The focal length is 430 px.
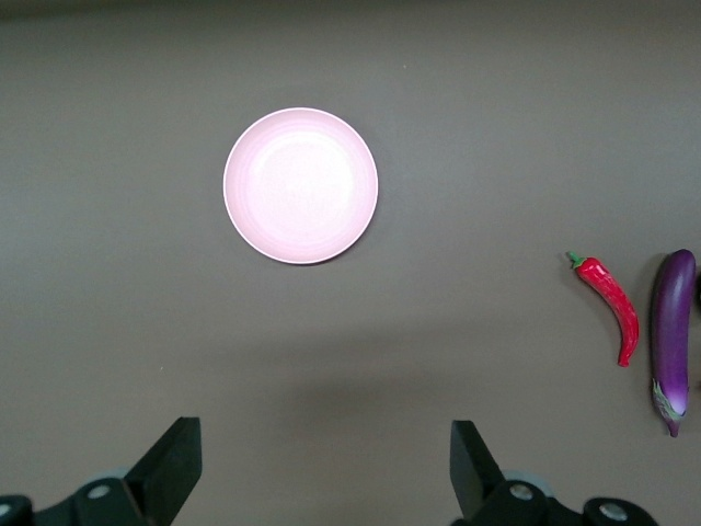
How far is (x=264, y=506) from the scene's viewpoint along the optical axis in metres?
0.588

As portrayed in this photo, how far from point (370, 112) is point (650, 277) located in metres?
0.437

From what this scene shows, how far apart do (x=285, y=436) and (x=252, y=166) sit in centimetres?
36.9

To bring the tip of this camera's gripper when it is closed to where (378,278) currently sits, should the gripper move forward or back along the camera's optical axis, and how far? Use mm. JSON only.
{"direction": "forward", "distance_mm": 407}

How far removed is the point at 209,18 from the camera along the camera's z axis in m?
0.555

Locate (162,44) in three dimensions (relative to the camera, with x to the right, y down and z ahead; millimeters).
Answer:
(-253, -296, 557)

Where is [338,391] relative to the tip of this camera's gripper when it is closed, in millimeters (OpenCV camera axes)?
(-10, 107, 415)

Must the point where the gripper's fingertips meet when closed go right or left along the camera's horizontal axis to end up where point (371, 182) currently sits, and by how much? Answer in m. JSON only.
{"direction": "right", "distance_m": 0.033}

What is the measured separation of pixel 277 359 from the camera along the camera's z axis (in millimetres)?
578

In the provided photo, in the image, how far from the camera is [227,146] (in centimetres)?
56.3

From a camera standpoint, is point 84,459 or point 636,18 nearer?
point 636,18

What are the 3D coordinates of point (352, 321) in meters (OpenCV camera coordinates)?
(-0.003, 0.073, 0.574)

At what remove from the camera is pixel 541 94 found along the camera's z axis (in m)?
0.557

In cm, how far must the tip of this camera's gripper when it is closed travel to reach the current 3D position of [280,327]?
42.1

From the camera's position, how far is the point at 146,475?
114mm

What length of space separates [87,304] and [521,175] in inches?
24.14

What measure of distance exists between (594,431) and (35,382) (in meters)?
0.775

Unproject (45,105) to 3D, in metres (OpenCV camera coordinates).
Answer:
(-0.412, -0.216, 0.562)

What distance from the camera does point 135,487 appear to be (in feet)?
0.367

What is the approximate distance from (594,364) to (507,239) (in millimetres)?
210

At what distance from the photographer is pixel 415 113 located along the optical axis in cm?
55.9

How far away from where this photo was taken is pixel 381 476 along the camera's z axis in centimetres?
58.5

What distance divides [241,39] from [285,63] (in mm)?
65
